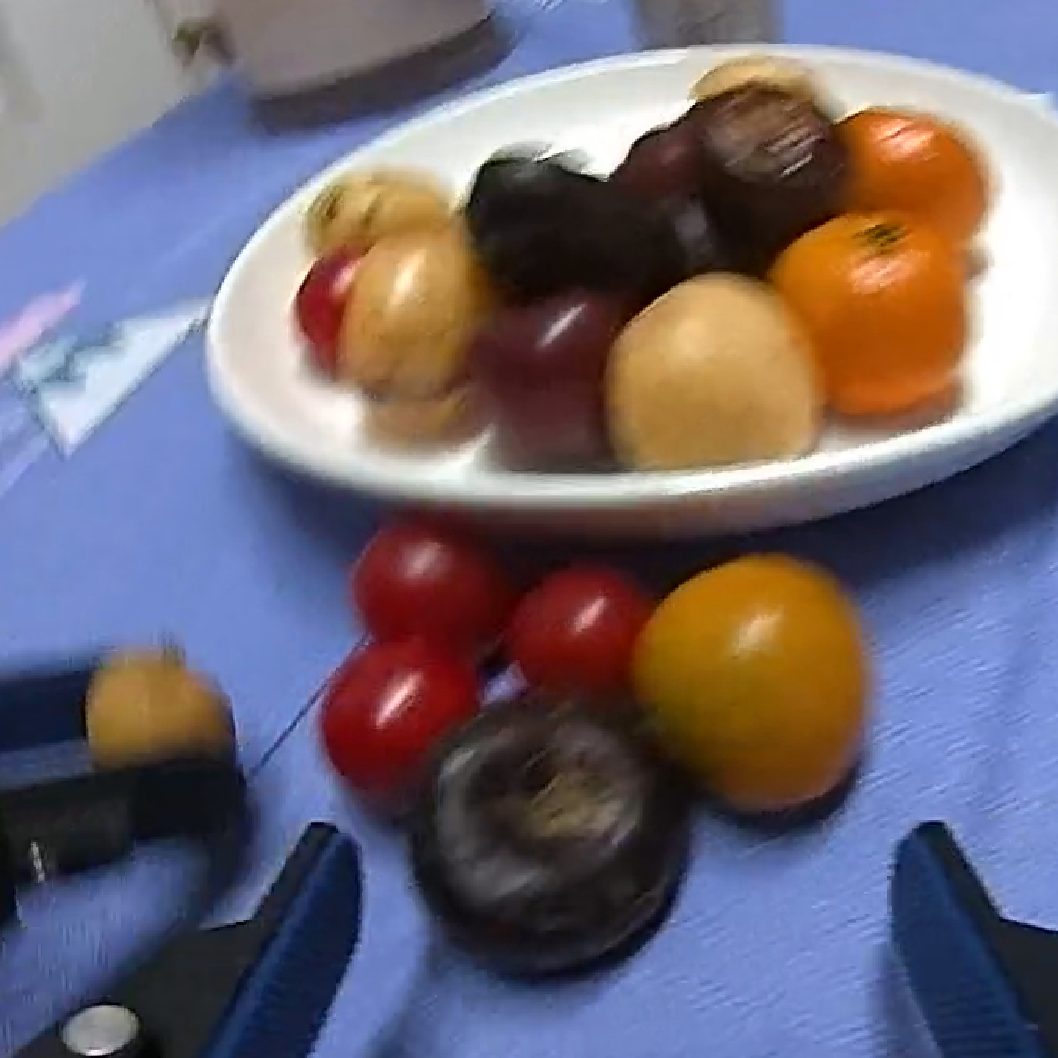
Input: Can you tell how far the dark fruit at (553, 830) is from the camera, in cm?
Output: Roughly 13.4 centimeters from the viewpoint.
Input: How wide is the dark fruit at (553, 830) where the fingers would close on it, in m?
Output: About 0.040 meters.
